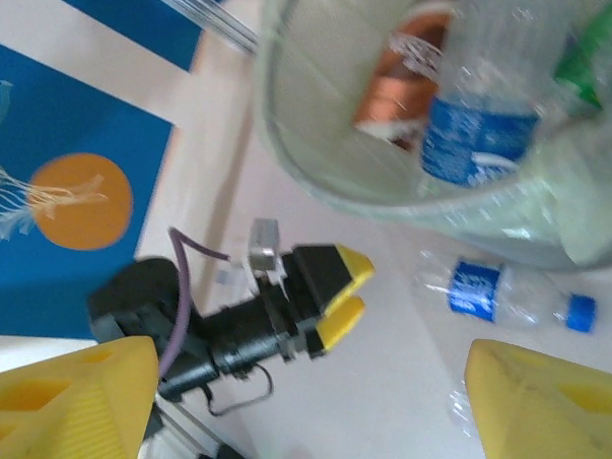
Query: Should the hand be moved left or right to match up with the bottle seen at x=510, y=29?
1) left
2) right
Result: 2)
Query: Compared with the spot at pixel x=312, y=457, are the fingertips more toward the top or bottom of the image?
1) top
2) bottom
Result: 1)
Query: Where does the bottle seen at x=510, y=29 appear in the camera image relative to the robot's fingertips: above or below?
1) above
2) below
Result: 1)
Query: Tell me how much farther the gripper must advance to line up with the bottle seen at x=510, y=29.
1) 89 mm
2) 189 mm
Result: 2)
